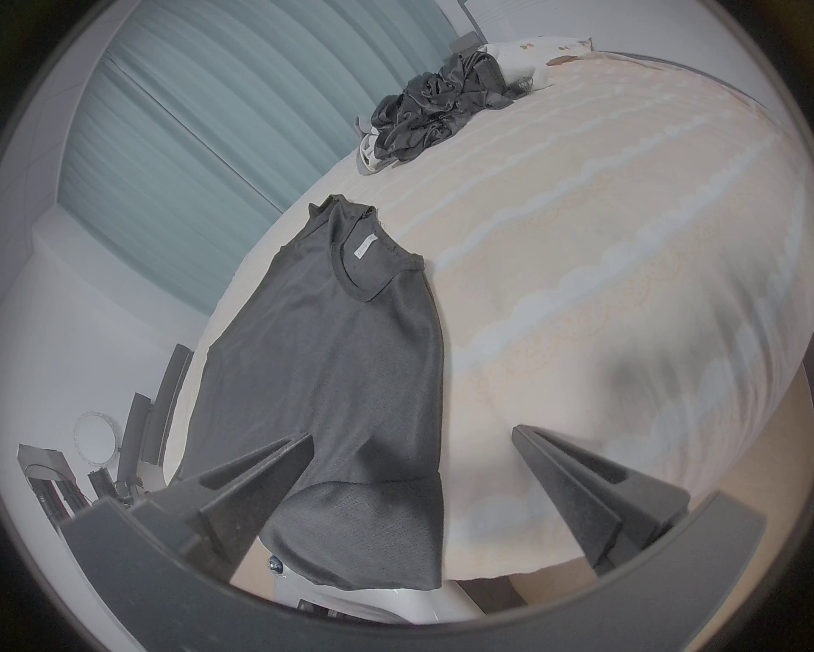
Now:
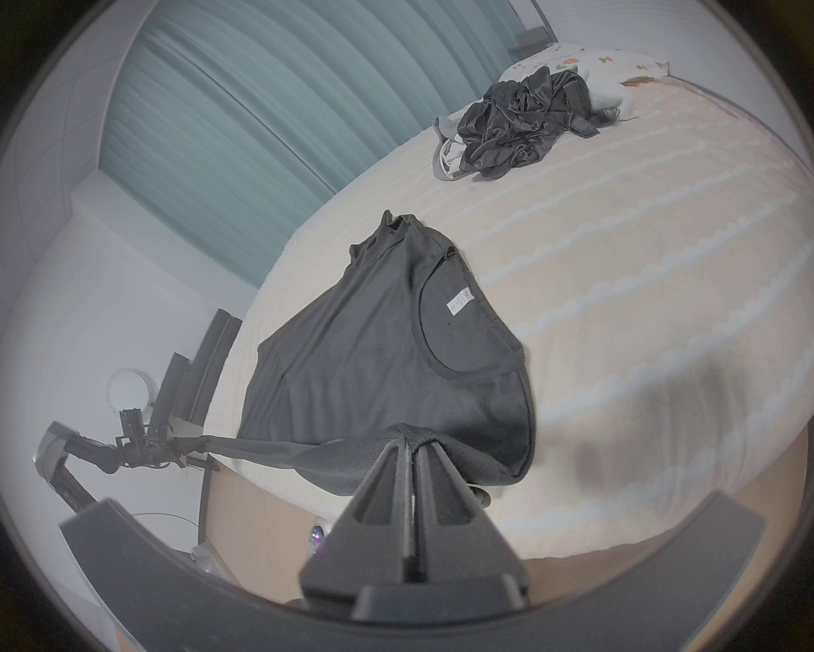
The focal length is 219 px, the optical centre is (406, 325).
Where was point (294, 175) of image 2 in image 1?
[242, 198]
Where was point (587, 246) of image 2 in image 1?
[491, 182]
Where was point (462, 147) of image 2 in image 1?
[376, 136]
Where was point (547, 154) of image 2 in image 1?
[460, 129]
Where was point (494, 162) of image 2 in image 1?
[407, 144]
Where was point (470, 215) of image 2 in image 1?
[384, 194]
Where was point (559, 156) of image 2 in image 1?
[472, 127]
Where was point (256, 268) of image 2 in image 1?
[211, 298]
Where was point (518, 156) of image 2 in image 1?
[431, 135]
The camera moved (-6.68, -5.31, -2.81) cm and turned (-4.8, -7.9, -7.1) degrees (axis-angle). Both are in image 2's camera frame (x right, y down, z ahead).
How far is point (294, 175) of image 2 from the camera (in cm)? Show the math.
Match in image 1: (242, 198)
Lens distortion: too large to triangulate
Depth by eye ~ 134.2 cm
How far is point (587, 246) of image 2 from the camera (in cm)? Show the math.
Match in image 1: (491, 182)
Lens distortion: too large to triangulate
Depth by eye ~ 17.8 cm
